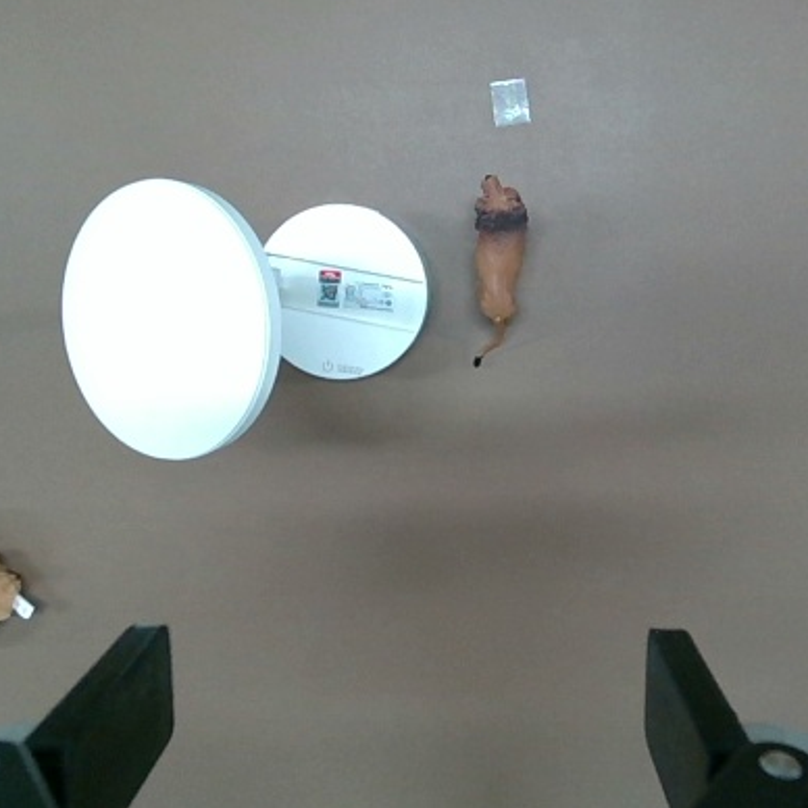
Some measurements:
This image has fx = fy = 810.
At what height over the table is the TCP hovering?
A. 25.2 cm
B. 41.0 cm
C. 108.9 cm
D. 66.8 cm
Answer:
B.
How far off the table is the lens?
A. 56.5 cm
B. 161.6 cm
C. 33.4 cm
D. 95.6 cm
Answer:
A.
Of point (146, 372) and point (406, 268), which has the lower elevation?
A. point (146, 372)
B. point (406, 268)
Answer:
B.
